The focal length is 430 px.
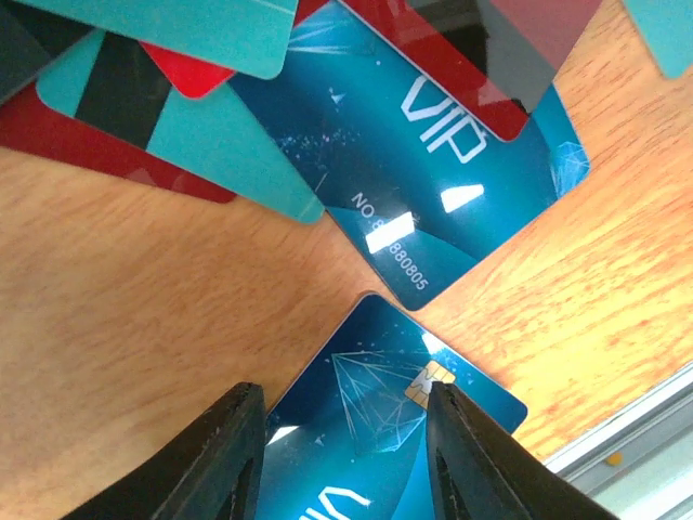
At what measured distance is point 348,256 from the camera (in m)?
0.092

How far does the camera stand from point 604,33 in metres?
0.092

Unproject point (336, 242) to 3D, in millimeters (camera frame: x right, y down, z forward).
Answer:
(-1, -3, 91)

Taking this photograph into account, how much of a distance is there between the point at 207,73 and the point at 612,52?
0.286 feet

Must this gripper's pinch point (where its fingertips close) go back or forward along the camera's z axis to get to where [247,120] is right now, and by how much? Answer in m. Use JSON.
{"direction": "back", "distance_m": 0.017}

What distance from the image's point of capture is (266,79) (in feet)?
0.249

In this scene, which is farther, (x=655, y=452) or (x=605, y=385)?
(x=655, y=452)

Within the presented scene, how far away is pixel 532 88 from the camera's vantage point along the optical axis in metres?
0.088

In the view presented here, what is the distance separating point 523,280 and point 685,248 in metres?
0.050

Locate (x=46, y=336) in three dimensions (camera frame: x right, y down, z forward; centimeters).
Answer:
(-5.8, 1.6, 8.2)

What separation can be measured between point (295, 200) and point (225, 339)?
33 millimetres

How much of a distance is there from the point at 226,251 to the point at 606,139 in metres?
0.091

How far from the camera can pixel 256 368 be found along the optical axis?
0.310ft

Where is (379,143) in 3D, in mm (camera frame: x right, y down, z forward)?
(7, -23, 85)

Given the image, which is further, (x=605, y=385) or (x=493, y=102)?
(x=605, y=385)

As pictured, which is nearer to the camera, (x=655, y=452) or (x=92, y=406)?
(x=92, y=406)

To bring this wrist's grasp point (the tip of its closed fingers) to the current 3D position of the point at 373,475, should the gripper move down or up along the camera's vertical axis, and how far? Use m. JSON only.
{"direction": "down", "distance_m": 0.022}

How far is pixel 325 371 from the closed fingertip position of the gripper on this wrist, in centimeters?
0.9

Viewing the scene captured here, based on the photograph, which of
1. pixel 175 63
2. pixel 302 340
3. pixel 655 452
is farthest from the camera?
pixel 655 452

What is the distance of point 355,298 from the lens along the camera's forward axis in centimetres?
9.5

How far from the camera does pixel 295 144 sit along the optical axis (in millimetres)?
81

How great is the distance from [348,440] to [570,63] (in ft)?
0.331

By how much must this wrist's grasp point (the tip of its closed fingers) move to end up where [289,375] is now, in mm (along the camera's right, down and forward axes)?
(-13, -7, 2)

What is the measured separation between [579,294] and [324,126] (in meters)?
0.080

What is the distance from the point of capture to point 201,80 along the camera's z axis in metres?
0.074

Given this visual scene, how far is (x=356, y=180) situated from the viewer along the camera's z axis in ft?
0.282

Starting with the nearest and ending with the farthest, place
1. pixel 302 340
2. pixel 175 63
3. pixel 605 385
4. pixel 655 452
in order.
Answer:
pixel 175 63 → pixel 302 340 → pixel 605 385 → pixel 655 452
